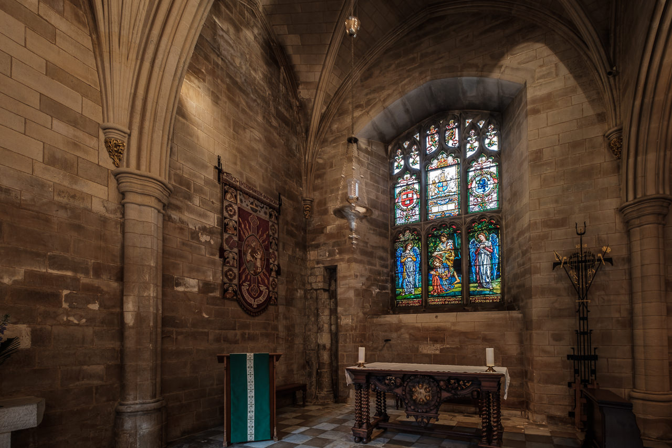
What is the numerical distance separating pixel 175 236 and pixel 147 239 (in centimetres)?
72

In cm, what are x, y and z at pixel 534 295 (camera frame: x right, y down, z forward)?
(297, 107, 697)

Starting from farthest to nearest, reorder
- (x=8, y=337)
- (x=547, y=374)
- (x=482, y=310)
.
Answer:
(x=482, y=310), (x=547, y=374), (x=8, y=337)

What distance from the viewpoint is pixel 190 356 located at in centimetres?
625

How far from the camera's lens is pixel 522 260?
7562 mm

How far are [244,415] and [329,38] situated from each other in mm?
6883

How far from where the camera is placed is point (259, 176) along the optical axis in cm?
827

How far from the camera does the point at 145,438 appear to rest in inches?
200

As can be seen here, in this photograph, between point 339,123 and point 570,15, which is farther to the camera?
point 339,123

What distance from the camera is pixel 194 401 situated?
6.25 metres

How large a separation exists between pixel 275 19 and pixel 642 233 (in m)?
7.13

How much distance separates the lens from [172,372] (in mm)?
5934

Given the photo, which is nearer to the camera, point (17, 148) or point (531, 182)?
point (17, 148)

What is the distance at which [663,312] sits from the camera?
6008 millimetres

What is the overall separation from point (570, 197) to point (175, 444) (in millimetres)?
6379

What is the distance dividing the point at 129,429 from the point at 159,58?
430cm

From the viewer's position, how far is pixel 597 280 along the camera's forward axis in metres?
6.57

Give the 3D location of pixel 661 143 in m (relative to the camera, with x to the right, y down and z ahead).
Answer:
(4.37, -1.08, 6.26)

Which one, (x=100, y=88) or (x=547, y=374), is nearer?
(x=100, y=88)

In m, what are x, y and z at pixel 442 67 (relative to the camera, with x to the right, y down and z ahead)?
(1.99, -2.93, 8.73)

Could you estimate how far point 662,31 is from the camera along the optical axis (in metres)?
5.71

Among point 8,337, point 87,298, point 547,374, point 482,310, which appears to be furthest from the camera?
point 482,310

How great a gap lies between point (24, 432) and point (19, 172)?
2380 millimetres
